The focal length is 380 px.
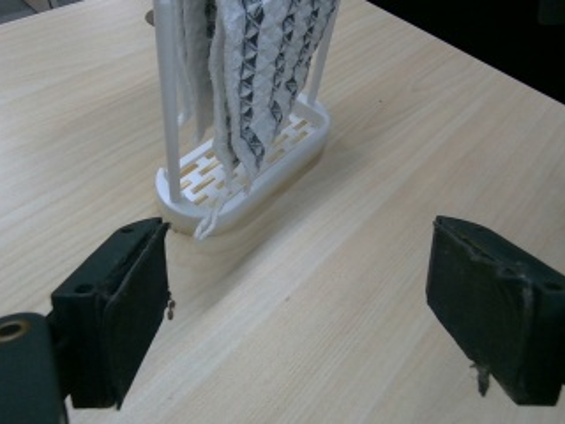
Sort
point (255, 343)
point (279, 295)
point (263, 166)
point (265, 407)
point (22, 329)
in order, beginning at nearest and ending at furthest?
point (22, 329) → point (265, 407) → point (255, 343) → point (279, 295) → point (263, 166)

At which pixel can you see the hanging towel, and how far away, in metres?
(256,80), 0.192 metres

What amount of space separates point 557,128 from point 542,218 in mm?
143

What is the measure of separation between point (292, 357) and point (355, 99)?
10.54 inches

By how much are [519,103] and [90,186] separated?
1.461 ft

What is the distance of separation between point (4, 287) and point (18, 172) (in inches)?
3.77

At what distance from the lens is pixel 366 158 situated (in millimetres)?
345

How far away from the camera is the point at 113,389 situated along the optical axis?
0.067 m

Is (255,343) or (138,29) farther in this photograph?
(138,29)

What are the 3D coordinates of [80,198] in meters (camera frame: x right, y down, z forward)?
(-0.147, -0.010, 0.273)

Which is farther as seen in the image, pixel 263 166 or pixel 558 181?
pixel 558 181

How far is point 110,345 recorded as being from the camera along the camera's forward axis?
6.6 centimetres

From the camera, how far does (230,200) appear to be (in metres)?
0.263

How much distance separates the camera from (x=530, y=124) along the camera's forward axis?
0.411 metres

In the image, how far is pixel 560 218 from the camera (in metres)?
0.337

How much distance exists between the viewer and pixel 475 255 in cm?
6.9

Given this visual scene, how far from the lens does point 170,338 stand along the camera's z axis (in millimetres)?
226

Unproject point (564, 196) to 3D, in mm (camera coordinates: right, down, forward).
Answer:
(255, -14, 354)
